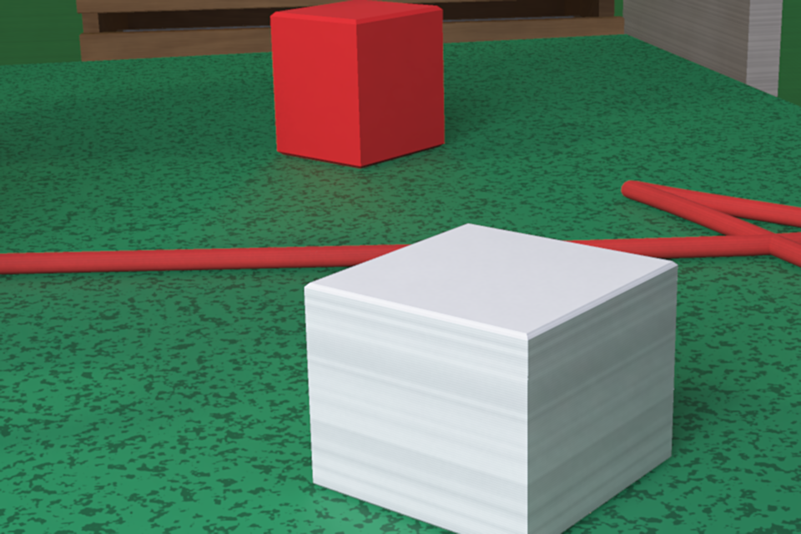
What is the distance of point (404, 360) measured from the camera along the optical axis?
0.216 meters

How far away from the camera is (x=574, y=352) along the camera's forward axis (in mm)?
211

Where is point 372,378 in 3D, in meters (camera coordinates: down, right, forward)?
(0.017, -0.004, 0.221)

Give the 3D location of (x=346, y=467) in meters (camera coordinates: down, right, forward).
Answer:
(0.032, -0.009, 0.229)

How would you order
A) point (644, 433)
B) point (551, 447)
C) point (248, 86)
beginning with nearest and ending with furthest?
point (551, 447) < point (644, 433) < point (248, 86)

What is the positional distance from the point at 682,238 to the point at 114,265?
0.137 m

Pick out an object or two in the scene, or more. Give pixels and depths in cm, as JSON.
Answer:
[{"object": "block", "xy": [491, 379], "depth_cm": 20.6}]

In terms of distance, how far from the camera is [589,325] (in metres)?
0.213

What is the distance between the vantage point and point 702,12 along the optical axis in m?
1.844

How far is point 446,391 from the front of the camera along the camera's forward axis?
21.2cm

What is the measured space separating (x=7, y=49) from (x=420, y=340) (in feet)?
11.124

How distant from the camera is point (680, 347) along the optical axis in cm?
29.3

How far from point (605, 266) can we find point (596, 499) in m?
0.037

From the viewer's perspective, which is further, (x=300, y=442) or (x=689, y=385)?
(x=689, y=385)

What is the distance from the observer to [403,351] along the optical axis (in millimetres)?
215

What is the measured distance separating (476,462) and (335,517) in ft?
0.089

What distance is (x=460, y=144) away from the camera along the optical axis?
0.480m

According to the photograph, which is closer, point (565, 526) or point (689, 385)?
point (565, 526)
